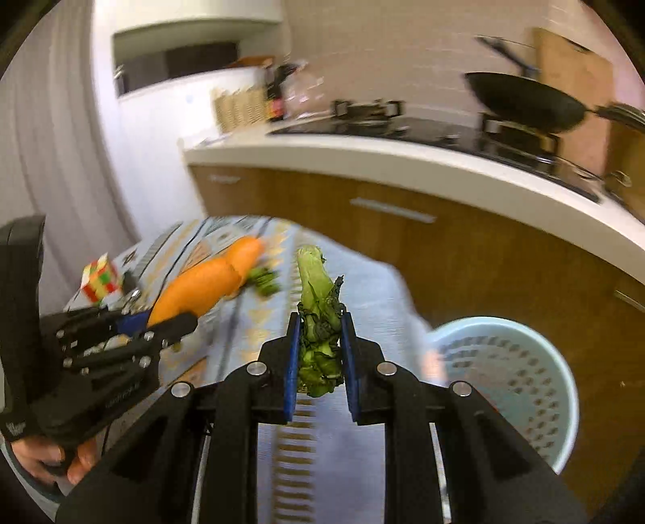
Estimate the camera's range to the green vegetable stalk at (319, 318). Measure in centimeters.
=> 11.5 centimeters
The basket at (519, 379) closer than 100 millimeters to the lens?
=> No
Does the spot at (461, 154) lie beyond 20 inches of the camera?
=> No
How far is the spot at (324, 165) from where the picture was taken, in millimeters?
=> 406 millimeters
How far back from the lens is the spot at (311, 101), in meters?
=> 0.840 meters
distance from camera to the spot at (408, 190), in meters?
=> 0.352 meters
